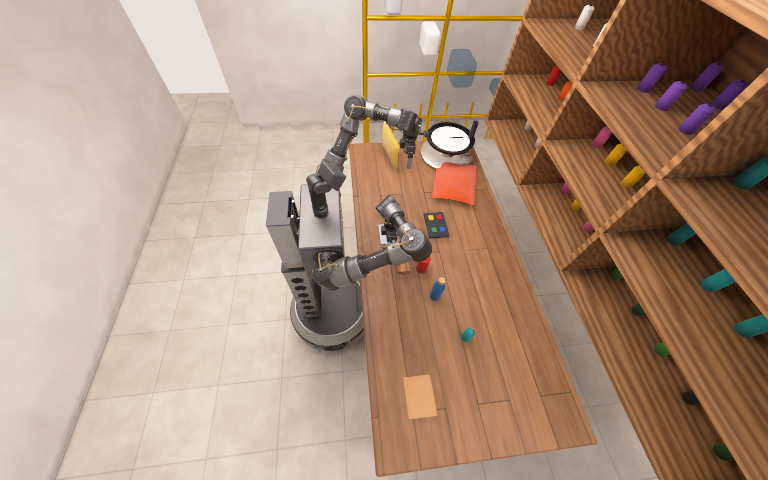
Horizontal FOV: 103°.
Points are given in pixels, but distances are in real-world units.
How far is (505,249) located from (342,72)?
2471 millimetres

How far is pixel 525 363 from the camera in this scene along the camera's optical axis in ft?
4.607

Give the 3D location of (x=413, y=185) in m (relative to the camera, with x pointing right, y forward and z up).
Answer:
(0.190, 1.996, 0.351)

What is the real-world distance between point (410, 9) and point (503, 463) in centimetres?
351.5

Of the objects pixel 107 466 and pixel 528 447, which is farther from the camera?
pixel 107 466

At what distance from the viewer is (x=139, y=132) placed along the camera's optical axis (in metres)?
2.661

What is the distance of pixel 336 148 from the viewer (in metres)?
1.451

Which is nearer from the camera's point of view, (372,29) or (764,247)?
(764,247)

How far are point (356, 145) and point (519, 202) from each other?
1771 mm

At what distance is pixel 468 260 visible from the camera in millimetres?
1697

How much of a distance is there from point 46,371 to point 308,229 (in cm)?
181.4

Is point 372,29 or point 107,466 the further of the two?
point 372,29

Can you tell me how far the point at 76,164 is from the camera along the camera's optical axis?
201.7 cm

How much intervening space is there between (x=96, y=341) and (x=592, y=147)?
3.309m

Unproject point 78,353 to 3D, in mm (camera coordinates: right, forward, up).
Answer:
(-1908, 1935, -709)

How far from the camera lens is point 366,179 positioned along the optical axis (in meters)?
2.006

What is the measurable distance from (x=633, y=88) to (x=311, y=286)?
5.994ft

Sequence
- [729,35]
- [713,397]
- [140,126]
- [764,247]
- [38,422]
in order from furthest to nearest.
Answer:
[140,126], [38,422], [729,35], [713,397], [764,247]

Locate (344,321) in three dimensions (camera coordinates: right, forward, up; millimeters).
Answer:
(-259, 2030, -534)

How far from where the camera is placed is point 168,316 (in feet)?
7.378

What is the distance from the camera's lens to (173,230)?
266.6 cm

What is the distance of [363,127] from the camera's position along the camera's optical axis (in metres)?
3.261

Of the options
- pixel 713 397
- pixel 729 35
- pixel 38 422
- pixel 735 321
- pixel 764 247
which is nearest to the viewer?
pixel 764 247
